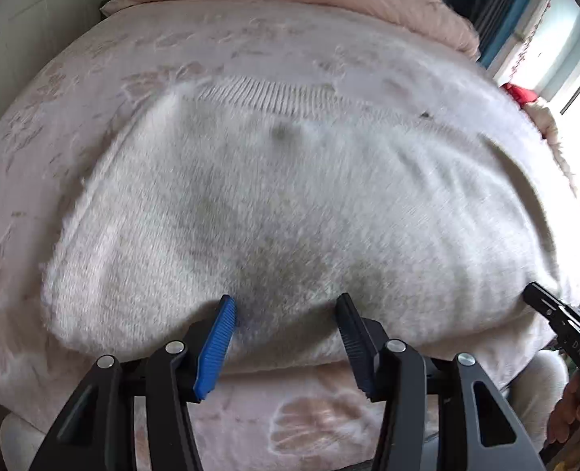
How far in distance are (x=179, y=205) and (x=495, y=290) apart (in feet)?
0.755

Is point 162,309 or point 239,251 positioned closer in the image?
point 162,309

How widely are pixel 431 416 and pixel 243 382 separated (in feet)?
0.492

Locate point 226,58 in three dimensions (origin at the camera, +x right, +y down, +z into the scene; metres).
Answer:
(-0.088, -0.248, 0.276)

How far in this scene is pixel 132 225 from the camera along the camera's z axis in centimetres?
11.9

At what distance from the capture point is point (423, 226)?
0.152 m

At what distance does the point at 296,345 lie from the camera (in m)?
0.115

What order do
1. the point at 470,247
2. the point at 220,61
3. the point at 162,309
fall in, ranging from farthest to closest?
the point at 220,61
the point at 470,247
the point at 162,309

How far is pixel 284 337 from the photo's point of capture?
0.377 ft

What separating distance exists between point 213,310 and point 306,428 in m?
0.096

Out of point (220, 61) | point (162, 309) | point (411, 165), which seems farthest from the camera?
point (220, 61)

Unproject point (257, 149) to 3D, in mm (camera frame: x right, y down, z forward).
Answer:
(-22, -58, 161)

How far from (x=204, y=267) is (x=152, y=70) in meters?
0.303

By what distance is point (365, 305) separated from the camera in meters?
0.124

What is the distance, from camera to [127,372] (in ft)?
0.205

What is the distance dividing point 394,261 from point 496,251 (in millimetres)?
119

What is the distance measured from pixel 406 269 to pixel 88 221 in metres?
0.188

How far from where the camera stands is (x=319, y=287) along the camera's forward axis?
0.405 feet

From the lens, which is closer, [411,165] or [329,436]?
[329,436]

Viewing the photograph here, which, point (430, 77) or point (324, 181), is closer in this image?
point (324, 181)

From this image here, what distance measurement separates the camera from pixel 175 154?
0.146 meters

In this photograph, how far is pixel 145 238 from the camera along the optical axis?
0.118 m

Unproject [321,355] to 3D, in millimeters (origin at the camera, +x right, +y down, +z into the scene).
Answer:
(16, 62, 116)
